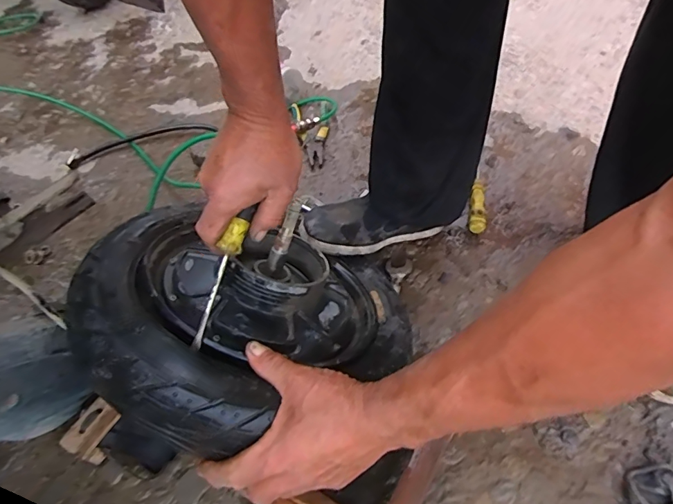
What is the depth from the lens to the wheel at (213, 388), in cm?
47.0
